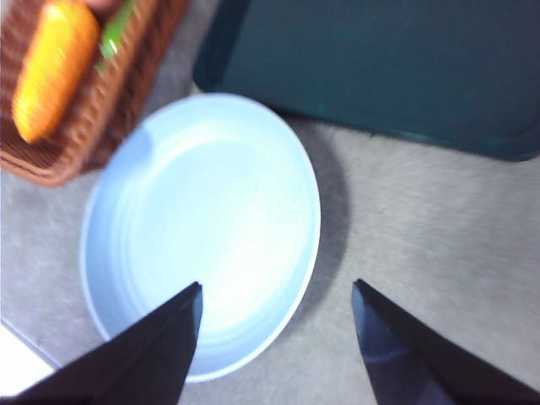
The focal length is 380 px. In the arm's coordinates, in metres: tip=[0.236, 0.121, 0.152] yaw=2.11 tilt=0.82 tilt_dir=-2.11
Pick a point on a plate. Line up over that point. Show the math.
Plate: at (202, 228)
Going straight down, the gripper lands at: (370, 312)
Gap right in the picture ≈ -0.122 m
Gap up in the picture ≈ 0.063 m
Picture right, in the arm's axes = (cos(yaw), sin(yaw)) = (cos(2.11), sin(2.11)) = (-0.513, 0.858)
Picture up, in the arm's axes = (-sin(yaw), cos(yaw)) = (-0.858, -0.513)
Move = gap right * picture right + gap up * picture up = -0.122 * (-0.513, 0.858) + 0.063 * (-0.858, -0.513) = (0.009, -0.137) m
New position = tip + move = (0.236, 0.121) + (0.009, -0.137) = (0.245, -0.016) m
Distance to move = sqrt(0.009^2 + (-0.137)^2) = 0.137 m
Already lined up (within 0.02 m)? 0.137 >= 0.02, so no
